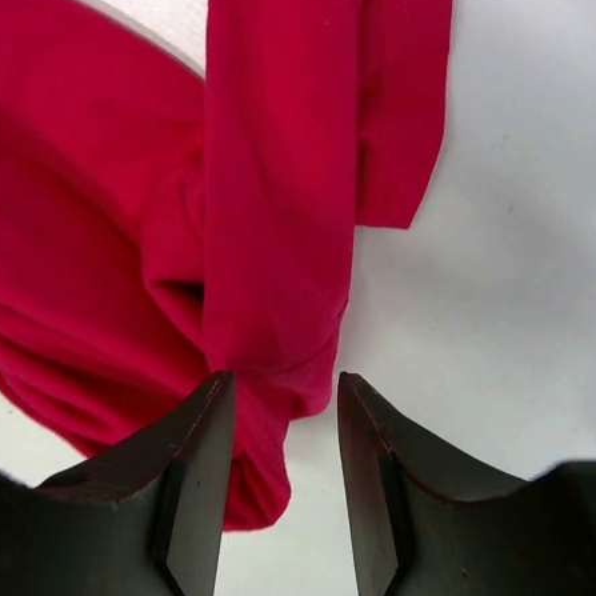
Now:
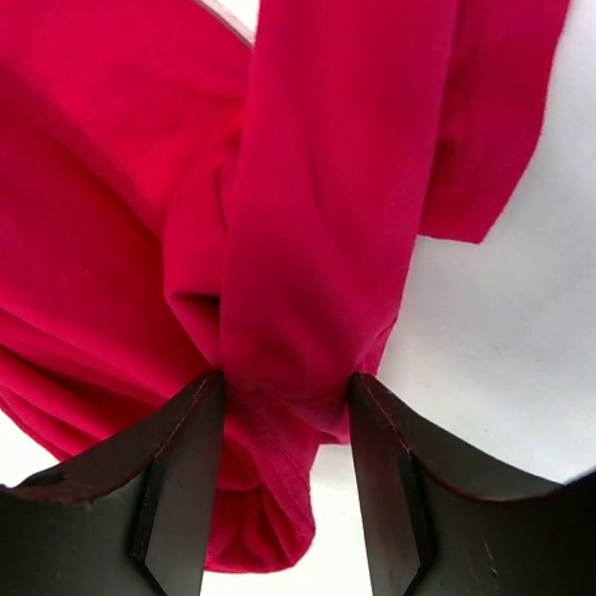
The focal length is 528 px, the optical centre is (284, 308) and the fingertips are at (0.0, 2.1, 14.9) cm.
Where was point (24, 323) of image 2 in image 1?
[31, 314]
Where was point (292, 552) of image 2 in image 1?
[271, 512]
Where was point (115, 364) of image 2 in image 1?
[108, 351]
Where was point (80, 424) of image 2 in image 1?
[81, 405]
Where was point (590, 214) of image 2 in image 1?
[496, 197]
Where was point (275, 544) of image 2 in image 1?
[255, 505]
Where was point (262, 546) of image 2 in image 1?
[244, 506]
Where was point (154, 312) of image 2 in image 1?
[137, 304]
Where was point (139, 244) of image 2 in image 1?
[120, 248]
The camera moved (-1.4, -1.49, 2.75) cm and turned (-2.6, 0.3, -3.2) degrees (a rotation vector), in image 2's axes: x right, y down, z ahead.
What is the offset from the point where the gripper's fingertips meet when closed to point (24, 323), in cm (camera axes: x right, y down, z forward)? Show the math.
In image 1: (31, 314)
Lens distortion: small
With the camera's turn undone = (31, 314) rotated by (2.6, -0.3, 3.2) degrees = (28, 276)
Disparity in y = 276 - 323 = -47 px
Pixels from centre = 276 - 308 = -32 px
Depth = (focal length · move down - pixels from centre · move ahead) / disparity = (528 · (-1.49) - (-32) · 2.75) / (-47) = (-786.72 - (-88)) / (-47) = -698.72 / (-47) = 14.9 cm
Right of the camera = (x - centre x) · depth / focal length = (24 - 284) · 14.9 / 528 = -7.3 cm
Down from the camera = (y - centre y) · depth / focal length = (323 - 308) · 14.9 / 528 = 0.4 cm
From the fingertips = (right, down, depth) - fingertips = (-7.3, 0.4, 14.9) - (0.0, 2.1, 14.9) = (-7.3, -1.7, 0.0) cm
Is that point where the fingertips would close? no
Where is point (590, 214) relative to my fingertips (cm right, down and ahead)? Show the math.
In image 1: (496, 197)
Lens distortion: small
With the camera's turn undone = (496, 197) rotated by (2.6, -0.3, 3.2) degrees = (502, 184)
Disparity in x = 502 - 590 = -88 px
Pixels from centre = 502 - 284 = 218 px
Depth = (focal length · move right - pixels from centre · move ahead) / disparity = (528 · (-1.4) - 218 · 2.75) / (-88) = (-739.2 - 599.5) / (-88) = -1338.7 / (-88) = 15.2 cm
Right of the camera = (x - centre x) · depth / focal length = (590 - 284) · 15.2 / 528 = 8.8 cm
Down from the camera = (y - centre y) · depth / focal length = (214 - 308) · 15.2 / 528 = -2.7 cm
From the fingertips = (right, down, depth) - fingertips = (8.8, -2.7, 15.2) - (0.0, 2.1, 14.9) = (8.8, -4.8, 0.3) cm
Is that point where the fingertips would close? no
